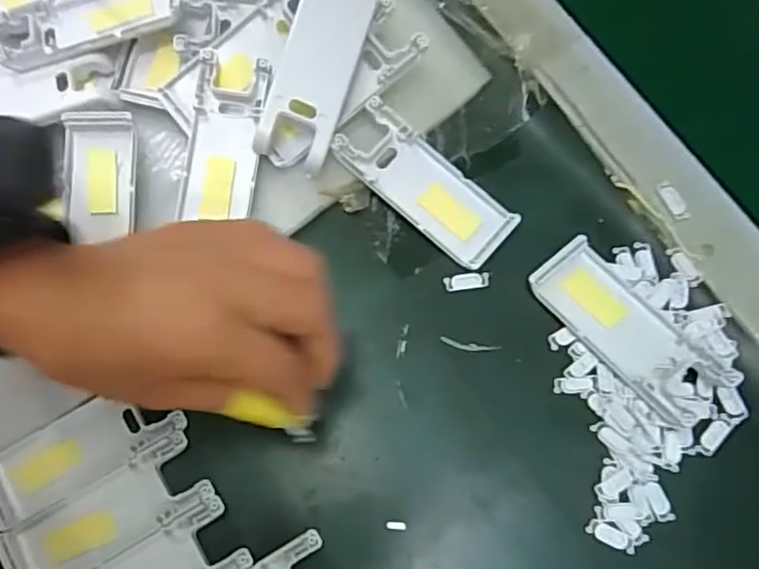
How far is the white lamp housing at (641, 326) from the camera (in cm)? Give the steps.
Endpoints: (538, 268), (700, 416)
Actual span ≈ 11.2 cm
Span in pixels = √((700 − 538)² + (416 − 268)²) = 219 px
Focal length ≈ 610 px
Depth = focal length × actual span ÷ span in pixels = 610 × 11.2 ÷ 219 = 31.2 cm
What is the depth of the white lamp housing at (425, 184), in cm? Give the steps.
Endpoints: (348, 121), (498, 249)
Actual span ≈ 10.7 cm
Span in pixels = √((498 − 348)² + (249 − 121)²) = 197 px
Depth = focal length × actual span ÷ span in pixels = 610 × 10.7 ÷ 197 = 33.1 cm
